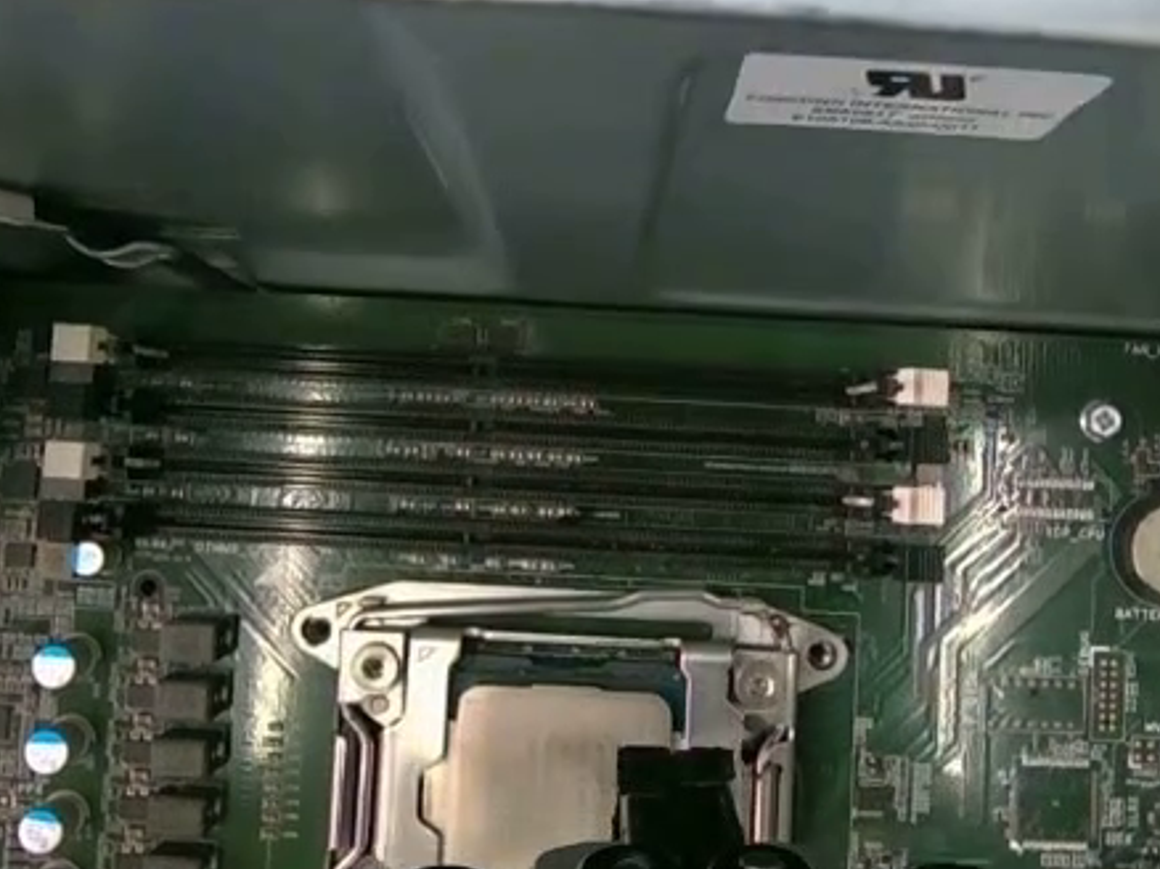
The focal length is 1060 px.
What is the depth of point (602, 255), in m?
0.16
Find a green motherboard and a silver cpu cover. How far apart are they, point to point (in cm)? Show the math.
Green motherboard: at (1073, 703), depth ≈ 19.7 cm
Silver cpu cover: at (491, 698), depth ≈ 18.7 cm
Gap in the image plane ≈ 10.8 cm
Depth gap = 19.7 − 18.7 = 1.0 cm
Straight-line distance = √(gap in the image plane² + depth gap²) = √(10.8² + 1.0²) = 10.8 cm
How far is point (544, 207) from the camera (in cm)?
13.5
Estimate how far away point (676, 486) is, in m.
0.20
